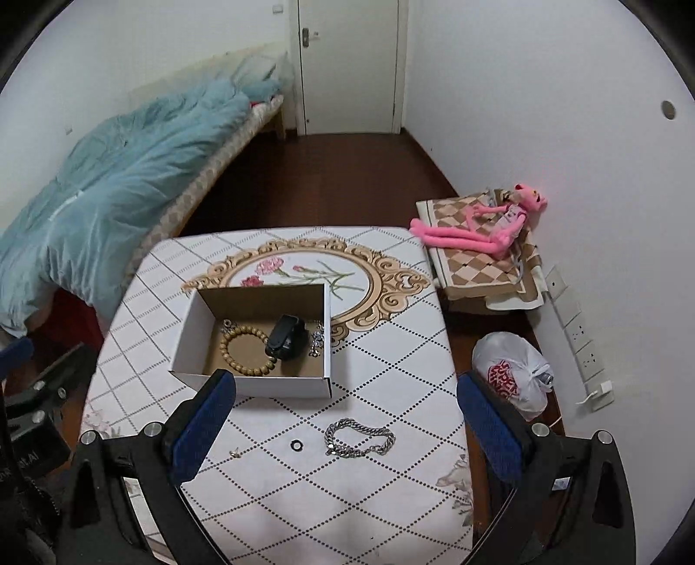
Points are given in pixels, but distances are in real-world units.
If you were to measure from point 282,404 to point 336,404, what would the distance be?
0.065 meters

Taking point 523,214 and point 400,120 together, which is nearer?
point 523,214

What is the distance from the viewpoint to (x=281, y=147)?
1937 mm

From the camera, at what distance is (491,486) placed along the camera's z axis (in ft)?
1.707

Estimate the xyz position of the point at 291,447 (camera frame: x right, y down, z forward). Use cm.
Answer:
(-6.1, 17.1, 26.4)

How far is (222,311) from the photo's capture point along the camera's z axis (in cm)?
35.3

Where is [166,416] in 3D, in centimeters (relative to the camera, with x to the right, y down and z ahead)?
(-23.8, 16.1, 27.3)

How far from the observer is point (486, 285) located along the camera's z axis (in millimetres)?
699

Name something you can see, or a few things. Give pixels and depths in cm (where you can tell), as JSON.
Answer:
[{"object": "dark ring", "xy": [296, 444]}, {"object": "door", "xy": [348, 65], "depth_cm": 160.9}, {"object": "wooden bead bracelet", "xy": [243, 352]}, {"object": "silver chain bracelet", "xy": [359, 437]}, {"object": "table", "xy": [391, 370], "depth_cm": 32.4}, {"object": "pink plush toy", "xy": [501, 240], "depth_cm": 66.1}]

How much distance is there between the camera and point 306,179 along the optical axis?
154.2 cm

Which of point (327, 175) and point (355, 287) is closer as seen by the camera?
point (355, 287)

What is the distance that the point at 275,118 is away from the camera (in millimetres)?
1865

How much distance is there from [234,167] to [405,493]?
208.4 centimetres

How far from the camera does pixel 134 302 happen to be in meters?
0.388

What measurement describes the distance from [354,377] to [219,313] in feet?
0.688

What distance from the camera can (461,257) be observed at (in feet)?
2.562

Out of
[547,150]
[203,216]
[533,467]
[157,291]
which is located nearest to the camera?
[533,467]

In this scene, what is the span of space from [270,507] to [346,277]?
340mm
